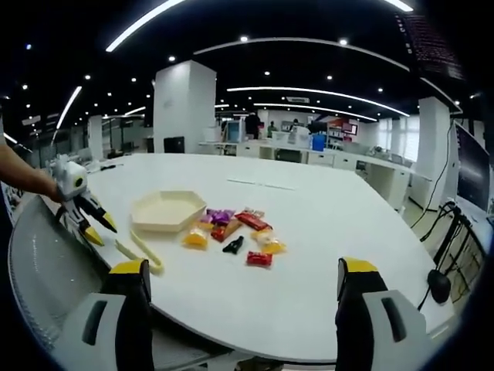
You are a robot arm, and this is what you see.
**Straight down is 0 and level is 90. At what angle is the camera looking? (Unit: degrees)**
71

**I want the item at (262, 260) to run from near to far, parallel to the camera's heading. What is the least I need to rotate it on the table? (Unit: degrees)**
80

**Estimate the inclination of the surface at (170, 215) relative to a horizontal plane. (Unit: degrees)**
1

